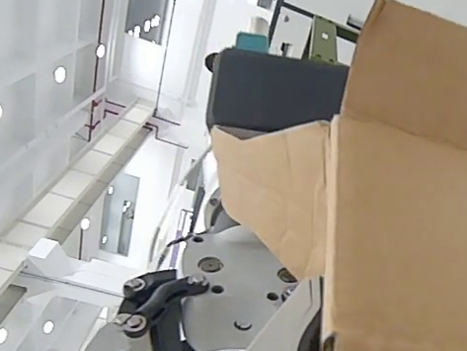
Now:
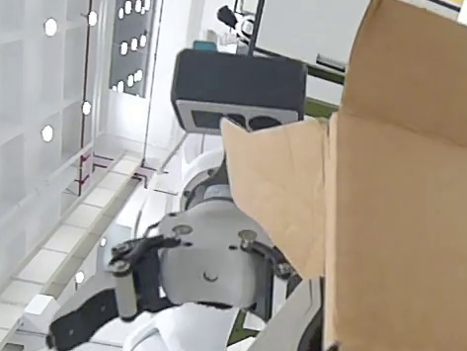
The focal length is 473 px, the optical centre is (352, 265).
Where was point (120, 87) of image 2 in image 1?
[137, 32]
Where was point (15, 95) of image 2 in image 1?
[29, 32]
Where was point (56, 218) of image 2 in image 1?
[65, 162]
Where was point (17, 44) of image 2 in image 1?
out of view
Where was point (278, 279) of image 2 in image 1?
hidden
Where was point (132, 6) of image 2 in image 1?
out of view
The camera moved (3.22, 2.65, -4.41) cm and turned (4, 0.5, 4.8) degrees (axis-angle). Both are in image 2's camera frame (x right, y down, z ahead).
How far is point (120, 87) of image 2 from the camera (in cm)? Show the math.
Same point in image 1: (137, 32)
Lens distortion: small
Corrected for the turn = (137, 32) rotated by (-4, -0.5, -4.8) degrees = (122, 89)
Shift in x = 122 − 120 = 2 px, too small to triangulate
Depth by eye ≈ 632.4 cm
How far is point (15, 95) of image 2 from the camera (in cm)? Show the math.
Same point in image 1: (29, 32)
Lens distortion: too large to triangulate
Depth by eye ≈ 526.3 cm
